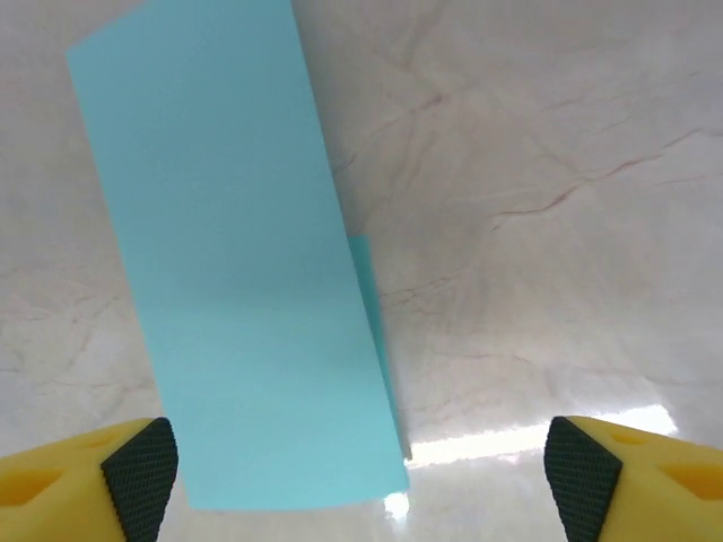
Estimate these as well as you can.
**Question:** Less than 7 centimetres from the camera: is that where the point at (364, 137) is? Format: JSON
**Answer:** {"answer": false}

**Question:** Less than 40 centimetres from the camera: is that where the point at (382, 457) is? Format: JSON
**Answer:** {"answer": true}

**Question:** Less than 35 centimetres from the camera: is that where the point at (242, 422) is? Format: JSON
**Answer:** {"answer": true}

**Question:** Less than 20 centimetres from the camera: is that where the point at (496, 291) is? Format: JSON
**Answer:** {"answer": true}

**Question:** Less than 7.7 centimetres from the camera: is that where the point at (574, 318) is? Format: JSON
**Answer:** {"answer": false}

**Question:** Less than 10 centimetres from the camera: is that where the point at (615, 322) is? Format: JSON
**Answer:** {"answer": false}

